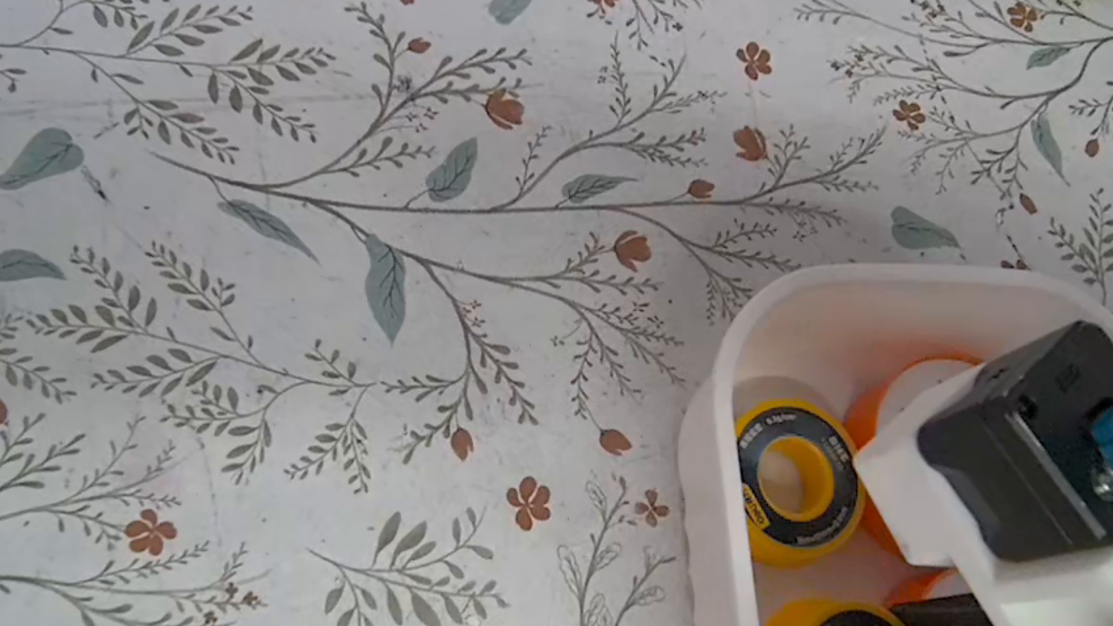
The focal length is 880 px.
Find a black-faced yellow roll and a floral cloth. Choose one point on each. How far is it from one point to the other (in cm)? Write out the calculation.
Black-faced yellow roll: pixel (789, 444), depth ~ 31.5 cm
Floral cloth: pixel (74, 171), depth ~ 31.0 cm
Offset in the image plane ~ 26.8 cm
Depth offset = 31.5 - 31.0 = 0.5 cm
Straight-line distance = sqrt(offset in the image plane**2 + depth offset**2) = sqrt(26.8**2 + 0.5**2) = 26.8 cm
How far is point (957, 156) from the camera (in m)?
0.38
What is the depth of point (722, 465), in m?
0.27
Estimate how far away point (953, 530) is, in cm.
17.0
